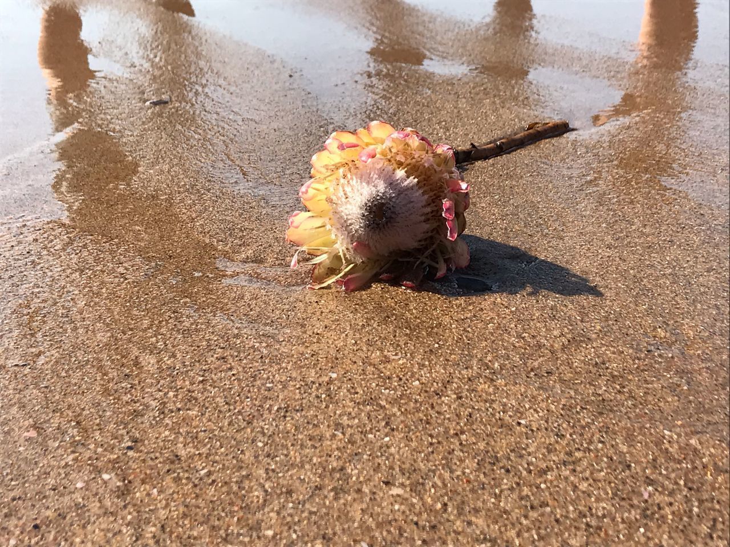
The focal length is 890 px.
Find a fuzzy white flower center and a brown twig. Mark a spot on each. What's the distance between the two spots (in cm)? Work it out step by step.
Fuzzy white flower center: pixel (380, 211), depth ≈ 38.2 cm
Brown twig: pixel (512, 141), depth ≈ 59.1 cm
Offset across the image ≈ 11.0 cm
Depth offset = 59.1 − 38.2 = 20.9 cm
Straight-line distance = √(offset across the image² + depth offset²) = √(11.0² + 20.9²) = 23.6 cm
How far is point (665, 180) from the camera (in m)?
0.536
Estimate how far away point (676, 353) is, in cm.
36.8
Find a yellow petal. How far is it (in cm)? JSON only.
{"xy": [307, 236], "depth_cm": 40.6}
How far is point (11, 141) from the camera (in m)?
0.597
